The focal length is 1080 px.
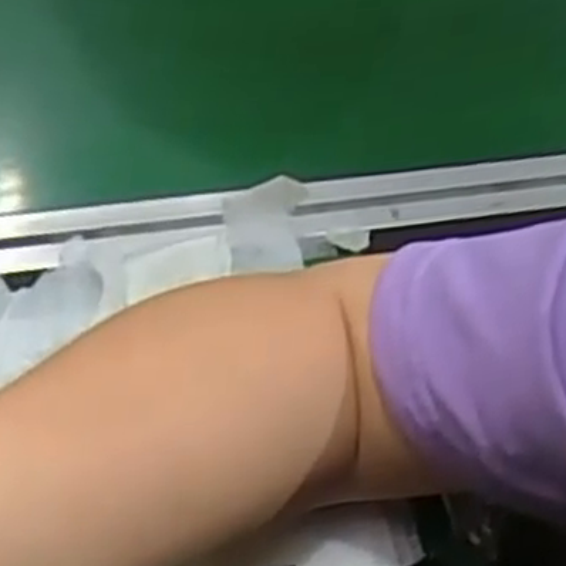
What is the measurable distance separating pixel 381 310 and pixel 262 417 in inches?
2.06

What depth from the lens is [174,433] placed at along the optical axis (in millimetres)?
265

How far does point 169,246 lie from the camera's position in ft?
1.58

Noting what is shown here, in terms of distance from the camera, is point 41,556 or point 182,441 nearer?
point 41,556

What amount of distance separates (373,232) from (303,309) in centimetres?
16.7

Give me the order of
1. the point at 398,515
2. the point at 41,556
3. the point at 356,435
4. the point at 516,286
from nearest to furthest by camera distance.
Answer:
1. the point at 41,556
2. the point at 516,286
3. the point at 356,435
4. the point at 398,515

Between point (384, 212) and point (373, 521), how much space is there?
0.17 metres

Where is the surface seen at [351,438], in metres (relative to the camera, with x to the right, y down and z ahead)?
(0.021, 0.048, 0.336)

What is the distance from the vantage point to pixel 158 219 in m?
0.51

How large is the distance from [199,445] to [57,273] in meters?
0.22

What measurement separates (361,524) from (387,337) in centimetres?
8.3

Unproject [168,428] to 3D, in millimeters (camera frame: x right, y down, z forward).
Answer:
(-27, 35, 264)

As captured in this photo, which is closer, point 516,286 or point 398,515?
point 516,286

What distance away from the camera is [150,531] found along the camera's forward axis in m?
0.26

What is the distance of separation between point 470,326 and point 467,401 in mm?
21

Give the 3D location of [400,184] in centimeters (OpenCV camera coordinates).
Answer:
(5.7, -4.8, 52.3)

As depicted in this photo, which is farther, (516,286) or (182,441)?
(516,286)

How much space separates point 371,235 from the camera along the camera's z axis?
0.50 meters

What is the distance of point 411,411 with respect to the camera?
1.061ft

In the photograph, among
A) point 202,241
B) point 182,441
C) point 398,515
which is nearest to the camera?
point 182,441

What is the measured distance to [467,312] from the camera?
31.0 centimetres

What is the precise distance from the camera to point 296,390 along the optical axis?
0.32 m

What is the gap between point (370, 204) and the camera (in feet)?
1.68
